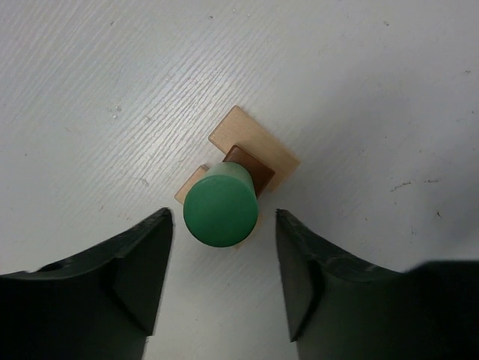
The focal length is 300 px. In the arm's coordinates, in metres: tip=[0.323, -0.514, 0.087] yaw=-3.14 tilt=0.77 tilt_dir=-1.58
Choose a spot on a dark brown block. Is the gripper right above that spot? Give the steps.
Dark brown block: at (262, 174)
Where the gripper would land: (223, 215)
Offset right in the picture: about 0.022 m
Offset up in the picture: about 0.019 m
Picture right, in the arm's axes = (cos(yaw), sin(yaw)) = (cos(-3.14), sin(-3.14)) = (-1.000, -0.002)
Picture up, in the arm's axes = (-sin(yaw), cos(yaw)) = (0.002, -1.000)
Move = offset right * picture right + offset up * picture up = 0.022 * (-1.000, -0.002) + 0.019 * (0.002, -1.000) = (-0.022, -0.019) m
Target = tip + move = (0.323, -0.514) + (-0.022, -0.019) = (0.301, -0.533) m
Length of the move = sqrt((-0.022)^2 + (-0.019)^2) = 0.029 m
Lined up (within 0.02 m)? 0.029 >= 0.02, so no
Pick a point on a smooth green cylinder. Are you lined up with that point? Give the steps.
Smooth green cylinder: at (220, 208)
Where the gripper would land: (223, 215)
Offset right in the picture: about 0.000 m
Offset up in the picture: about 0.011 m
Picture right, in the arm's axes = (cos(yaw), sin(yaw)) = (cos(-3.14), sin(-3.14)) = (-1.000, -0.002)
Picture up, in the arm's axes = (-sin(yaw), cos(yaw)) = (0.002, -1.000)
Move = offset right * picture right + offset up * picture up = 0.000 * (-1.000, -0.002) + 0.011 * (0.002, -1.000) = (0.000, -0.011) m
Target = tip + move = (0.323, -0.514) + (0.000, -0.011) = (0.323, -0.525) m
Length of the move = sqrt(0.000^2 + (-0.011)^2) = 0.011 m
Lined up (within 0.02 m)? 0.011 < 0.02, so yes
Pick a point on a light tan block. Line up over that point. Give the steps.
Light tan block: at (238, 129)
Where the gripper would land: (223, 215)
Offset right in the picture: about 0.008 m
Offset up in the picture: about 0.047 m
Picture right, in the arm's axes = (cos(yaw), sin(yaw)) = (cos(-3.14), sin(-3.14)) = (-1.000, -0.002)
Picture up, in the arm's axes = (-sin(yaw), cos(yaw)) = (0.002, -1.000)
Move = offset right * picture right + offset up * picture up = 0.008 * (-1.000, -0.002) + 0.047 * (0.002, -1.000) = (-0.008, -0.047) m
Target = tip + move = (0.323, -0.514) + (-0.008, -0.047) = (0.315, -0.561) m
Length of the move = sqrt((-0.008)^2 + (-0.047)^2) = 0.048 m
Lined up already (within 0.02 m)? 0.048 >= 0.02, so no
